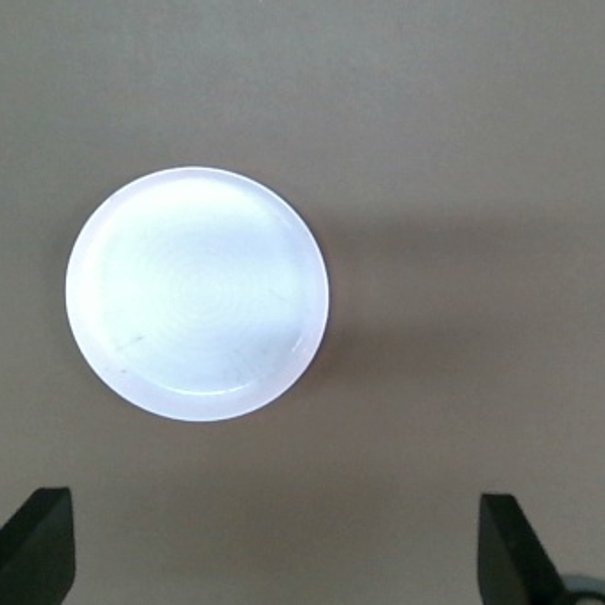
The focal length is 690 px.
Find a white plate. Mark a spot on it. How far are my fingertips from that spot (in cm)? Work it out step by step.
Where the fingertips would meet: pixel (281, 509), depth ~ 16.4 cm
White plate: pixel (198, 273), depth ~ 50.2 cm
Ahead = object depth - fingertip depth = 50.2 - 16.4 = 33.8 cm
Right of the fingertips ~ -8.2 cm
Down from the fingertips ~ -4.8 cm
Total distance = sqrt(ahead**2 + right**2 + down**2) = sqrt(33.8**2 + (-8.2)**2 + (-4.8)**2) = 35.1 cm
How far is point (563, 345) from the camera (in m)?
0.523
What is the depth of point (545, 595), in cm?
11.4
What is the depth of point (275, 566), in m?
0.550
